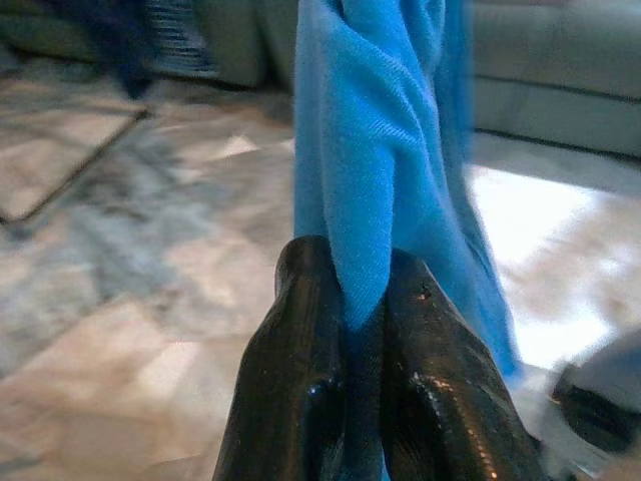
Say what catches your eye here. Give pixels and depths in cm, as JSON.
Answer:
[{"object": "blue cloth", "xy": [365, 200], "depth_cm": 7.1}]

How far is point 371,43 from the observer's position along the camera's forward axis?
78 mm

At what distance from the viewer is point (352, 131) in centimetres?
7.3

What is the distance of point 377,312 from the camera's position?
0.232ft

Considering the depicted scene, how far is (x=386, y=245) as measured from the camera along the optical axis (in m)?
0.073

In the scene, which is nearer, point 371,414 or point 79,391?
point 371,414

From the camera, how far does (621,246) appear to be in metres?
0.976

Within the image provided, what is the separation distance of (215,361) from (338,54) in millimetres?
868

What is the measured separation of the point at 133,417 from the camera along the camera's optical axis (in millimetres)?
816

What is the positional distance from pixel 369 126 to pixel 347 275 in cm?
2.7

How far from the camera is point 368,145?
0.073m

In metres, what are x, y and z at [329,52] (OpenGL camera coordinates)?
(0.001, 0.035, -0.077)

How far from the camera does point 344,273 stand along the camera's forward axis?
7.1cm

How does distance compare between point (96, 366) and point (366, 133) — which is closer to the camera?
point (366, 133)

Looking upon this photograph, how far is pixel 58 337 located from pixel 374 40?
105.9 centimetres

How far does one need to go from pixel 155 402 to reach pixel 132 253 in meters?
0.387

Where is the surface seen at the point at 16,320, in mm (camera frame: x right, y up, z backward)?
(-713, -187, -941)
